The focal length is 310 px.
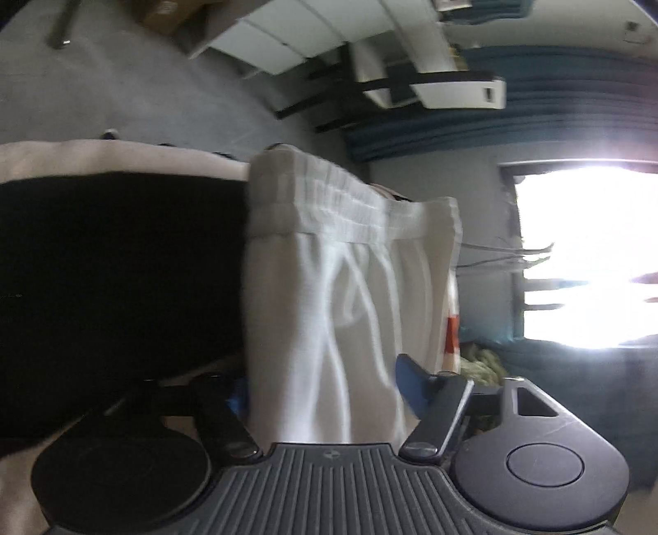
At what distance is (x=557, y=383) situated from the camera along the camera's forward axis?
1.584 m

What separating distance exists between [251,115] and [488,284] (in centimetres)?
165.7

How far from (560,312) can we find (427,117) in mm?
1573

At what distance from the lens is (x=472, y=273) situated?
180.6 centimetres

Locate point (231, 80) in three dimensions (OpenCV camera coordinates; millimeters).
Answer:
(-434, -877, 1036)

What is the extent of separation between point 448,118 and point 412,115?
0.230 meters

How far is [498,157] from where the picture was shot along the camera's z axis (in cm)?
166.5

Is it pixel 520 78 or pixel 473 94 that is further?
pixel 520 78

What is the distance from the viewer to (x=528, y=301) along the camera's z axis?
1838mm

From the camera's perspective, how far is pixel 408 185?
193.3 cm

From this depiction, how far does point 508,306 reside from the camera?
177.3 cm

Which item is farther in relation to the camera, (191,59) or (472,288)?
(472,288)

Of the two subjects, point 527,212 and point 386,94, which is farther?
point 527,212

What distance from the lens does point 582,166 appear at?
4.858ft

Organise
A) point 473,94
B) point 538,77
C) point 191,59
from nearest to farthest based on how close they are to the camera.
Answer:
point 191,59 < point 473,94 < point 538,77

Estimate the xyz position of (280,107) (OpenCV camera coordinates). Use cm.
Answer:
(-26.6, -90.2, 133.5)

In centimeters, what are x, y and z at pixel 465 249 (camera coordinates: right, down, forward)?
(80.2, -24.2, 176.3)

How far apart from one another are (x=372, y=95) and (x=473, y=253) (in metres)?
1.096

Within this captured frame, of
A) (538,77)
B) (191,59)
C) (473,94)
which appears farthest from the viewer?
(538,77)

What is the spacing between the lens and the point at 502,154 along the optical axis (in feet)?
5.401

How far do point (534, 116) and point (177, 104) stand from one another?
1933 millimetres

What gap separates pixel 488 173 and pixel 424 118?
0.535 meters

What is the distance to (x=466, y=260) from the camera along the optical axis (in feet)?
5.863
